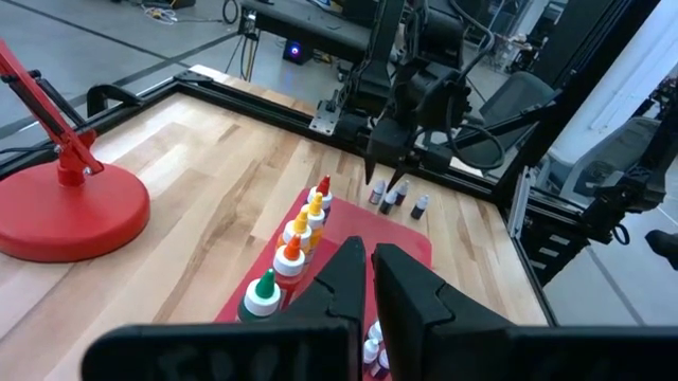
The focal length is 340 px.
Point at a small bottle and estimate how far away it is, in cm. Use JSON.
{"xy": [257, 307], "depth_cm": 26.4}
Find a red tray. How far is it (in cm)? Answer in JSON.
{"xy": [352, 221], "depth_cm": 54.2}
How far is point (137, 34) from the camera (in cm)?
321.8
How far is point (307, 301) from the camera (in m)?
0.06
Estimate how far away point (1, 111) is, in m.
1.87
